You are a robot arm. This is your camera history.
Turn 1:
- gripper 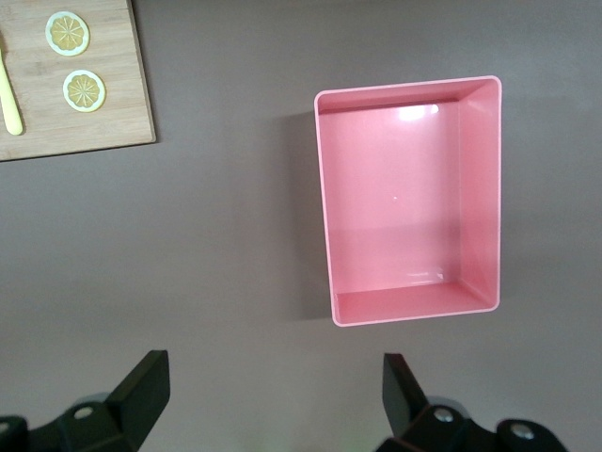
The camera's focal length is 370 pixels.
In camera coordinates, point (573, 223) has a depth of 23.5 in.
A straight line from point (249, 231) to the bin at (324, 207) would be 5.7 in long.
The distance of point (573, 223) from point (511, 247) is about 4.3 in.
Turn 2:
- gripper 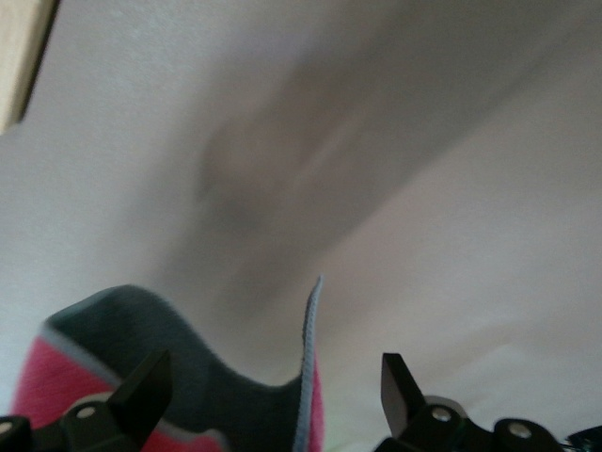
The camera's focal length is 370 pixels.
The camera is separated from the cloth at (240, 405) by 7.6 in.
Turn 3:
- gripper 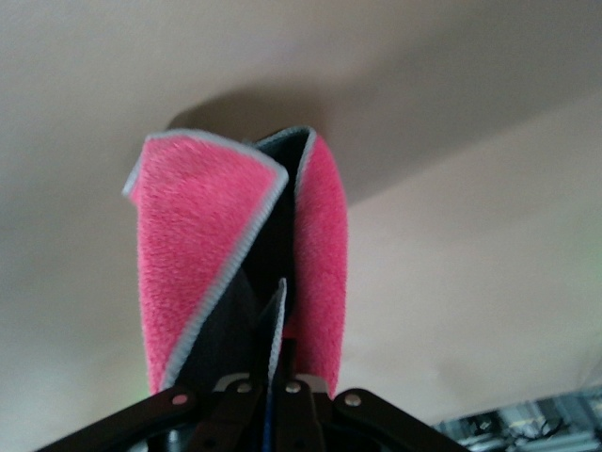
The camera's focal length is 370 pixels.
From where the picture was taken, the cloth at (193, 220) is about 6.9 in away.
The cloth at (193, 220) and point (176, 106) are 3.5 in apart.
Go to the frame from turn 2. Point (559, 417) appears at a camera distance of 22.3 in.
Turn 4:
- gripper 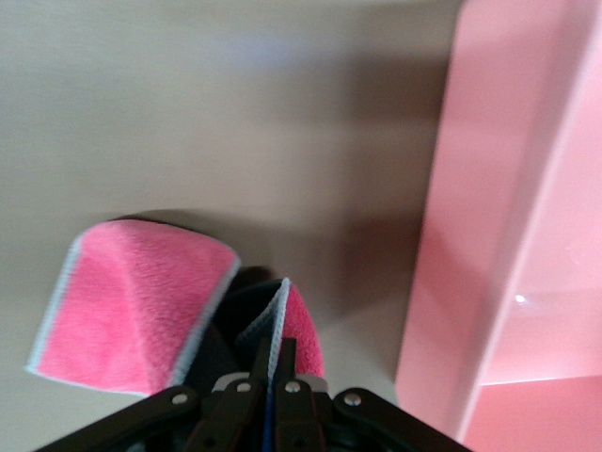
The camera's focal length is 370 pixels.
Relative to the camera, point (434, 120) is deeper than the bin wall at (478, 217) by 1.6 in.
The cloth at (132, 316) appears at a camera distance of 7.0 in.
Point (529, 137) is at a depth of 5.2 in.
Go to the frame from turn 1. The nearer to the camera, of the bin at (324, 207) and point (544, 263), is the bin at (324, 207).
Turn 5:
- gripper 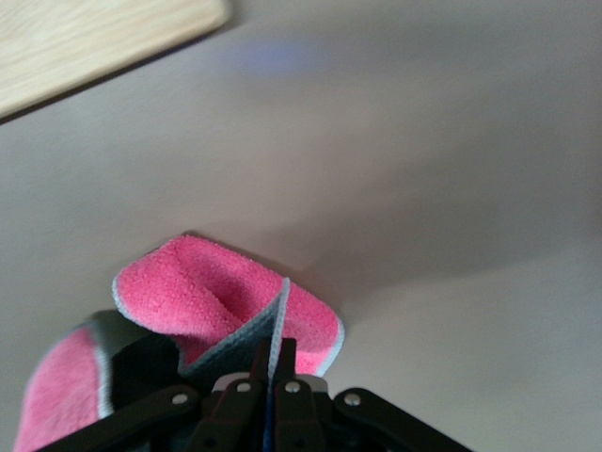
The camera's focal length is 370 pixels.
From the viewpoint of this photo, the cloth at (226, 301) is 7.3 in away.
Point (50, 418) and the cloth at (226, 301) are 3.8 in apart.
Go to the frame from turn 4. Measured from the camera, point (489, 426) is 11.7 in away.
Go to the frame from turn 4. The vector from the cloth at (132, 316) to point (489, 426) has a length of 11.5 in.
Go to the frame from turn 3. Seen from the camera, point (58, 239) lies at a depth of 11.4 in.
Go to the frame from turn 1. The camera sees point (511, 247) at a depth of 23.8 in.
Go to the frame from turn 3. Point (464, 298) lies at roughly 15.0 in from the camera.
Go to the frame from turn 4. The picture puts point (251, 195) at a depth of 8.7 in.
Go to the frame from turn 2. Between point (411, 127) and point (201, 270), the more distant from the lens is point (201, 270).
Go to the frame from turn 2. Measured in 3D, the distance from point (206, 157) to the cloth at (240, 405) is 6.8 in.
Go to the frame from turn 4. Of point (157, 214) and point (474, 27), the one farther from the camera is point (157, 214).
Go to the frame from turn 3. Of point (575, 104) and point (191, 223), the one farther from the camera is point (575, 104).
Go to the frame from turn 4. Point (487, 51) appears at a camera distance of 6.3 in.
